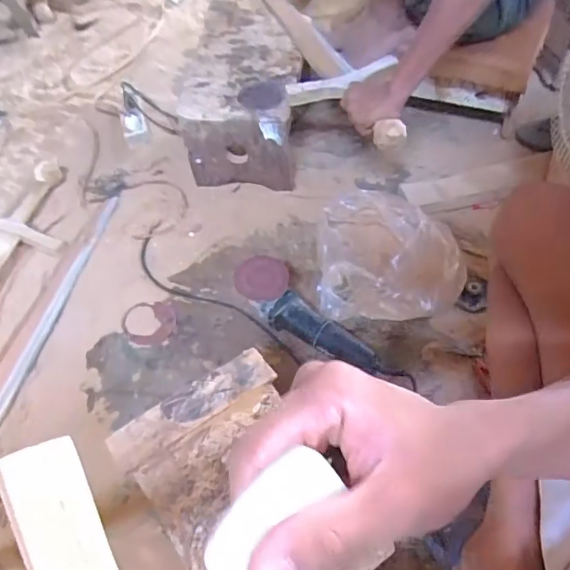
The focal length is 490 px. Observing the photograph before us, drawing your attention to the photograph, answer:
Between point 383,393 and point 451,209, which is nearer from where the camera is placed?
point 383,393

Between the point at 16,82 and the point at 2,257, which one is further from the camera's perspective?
the point at 16,82

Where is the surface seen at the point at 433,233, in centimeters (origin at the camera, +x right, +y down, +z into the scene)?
(26.9, -9.0, 90.1)

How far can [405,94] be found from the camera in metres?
0.883

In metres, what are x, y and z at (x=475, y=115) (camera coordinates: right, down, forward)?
(0.450, -0.391, 1.205)

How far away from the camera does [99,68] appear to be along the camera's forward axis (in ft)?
4.977

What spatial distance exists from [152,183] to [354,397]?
3.459 feet

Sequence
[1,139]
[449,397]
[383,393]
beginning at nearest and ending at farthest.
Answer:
[383,393], [449,397], [1,139]

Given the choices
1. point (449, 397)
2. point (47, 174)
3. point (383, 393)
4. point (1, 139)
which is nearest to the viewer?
point (383, 393)

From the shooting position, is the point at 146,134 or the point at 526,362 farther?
the point at 146,134

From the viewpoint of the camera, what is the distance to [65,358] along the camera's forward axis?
941 mm

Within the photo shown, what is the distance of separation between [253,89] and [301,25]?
0.858ft

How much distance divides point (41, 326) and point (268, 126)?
609mm

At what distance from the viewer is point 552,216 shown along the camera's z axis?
602 millimetres

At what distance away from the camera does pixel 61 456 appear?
0.192 meters

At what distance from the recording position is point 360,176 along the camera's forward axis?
46.49 inches

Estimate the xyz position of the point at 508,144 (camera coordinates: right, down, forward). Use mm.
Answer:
(490, -302, 1110)

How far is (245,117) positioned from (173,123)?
0.304 m

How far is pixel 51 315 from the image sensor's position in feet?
3.357

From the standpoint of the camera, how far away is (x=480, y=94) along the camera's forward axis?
1.113m

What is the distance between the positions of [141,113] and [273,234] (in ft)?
1.550

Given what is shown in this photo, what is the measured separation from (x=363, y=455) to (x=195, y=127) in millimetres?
973

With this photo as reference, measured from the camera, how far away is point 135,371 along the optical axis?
0.901 m
